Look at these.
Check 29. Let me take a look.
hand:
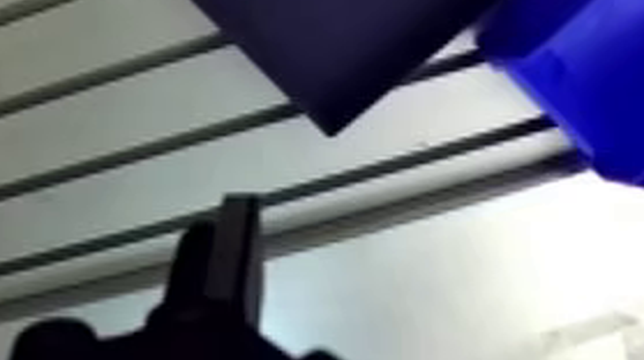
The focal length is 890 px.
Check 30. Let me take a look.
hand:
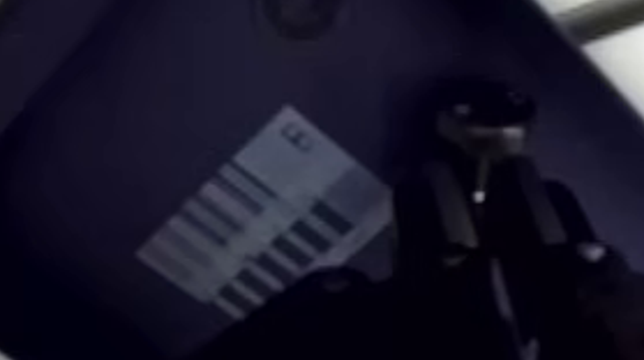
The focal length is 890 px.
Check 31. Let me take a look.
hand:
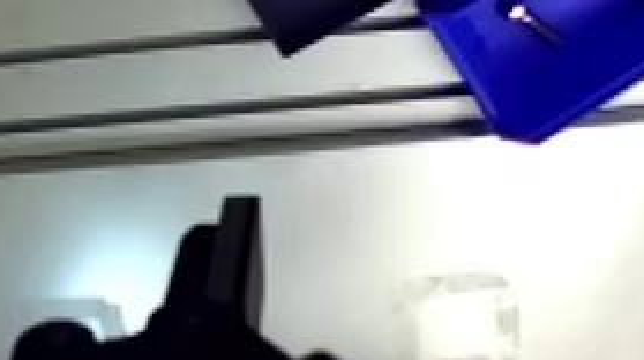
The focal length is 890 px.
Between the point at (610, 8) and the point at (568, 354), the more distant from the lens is the point at (568, 354).
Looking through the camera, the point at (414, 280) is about 644 mm away.
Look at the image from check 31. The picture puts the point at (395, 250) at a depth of 633 mm.
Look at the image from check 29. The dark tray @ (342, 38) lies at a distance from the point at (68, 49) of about 150 mm.
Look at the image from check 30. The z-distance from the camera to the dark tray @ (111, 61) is 172 mm.
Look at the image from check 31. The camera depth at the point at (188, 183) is 604 mm.
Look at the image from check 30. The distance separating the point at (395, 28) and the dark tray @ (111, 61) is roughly 57 mm.
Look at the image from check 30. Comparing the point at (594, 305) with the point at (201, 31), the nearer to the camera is the point at (594, 305).
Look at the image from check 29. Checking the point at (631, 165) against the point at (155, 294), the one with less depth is the point at (631, 165).
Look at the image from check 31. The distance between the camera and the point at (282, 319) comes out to 664 mm.
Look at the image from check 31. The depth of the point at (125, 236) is 620 mm.
